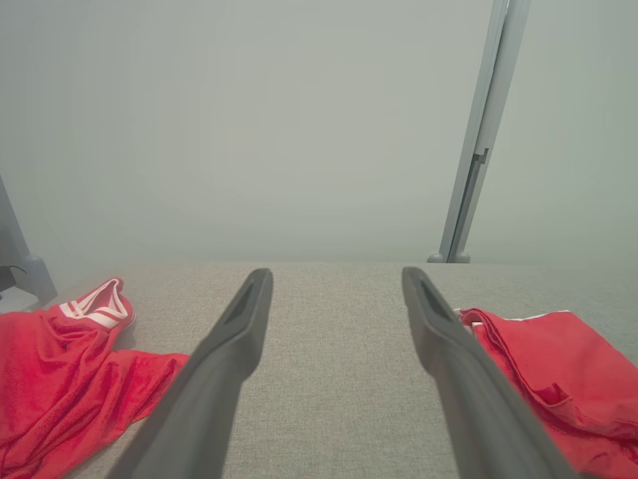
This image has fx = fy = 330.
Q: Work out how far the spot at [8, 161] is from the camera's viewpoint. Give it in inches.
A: 26.1
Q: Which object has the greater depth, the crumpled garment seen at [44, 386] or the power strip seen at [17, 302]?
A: power strip
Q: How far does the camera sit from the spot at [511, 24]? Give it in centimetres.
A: 60.9
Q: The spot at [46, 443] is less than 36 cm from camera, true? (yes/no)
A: yes
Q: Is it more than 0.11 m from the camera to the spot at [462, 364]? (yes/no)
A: no
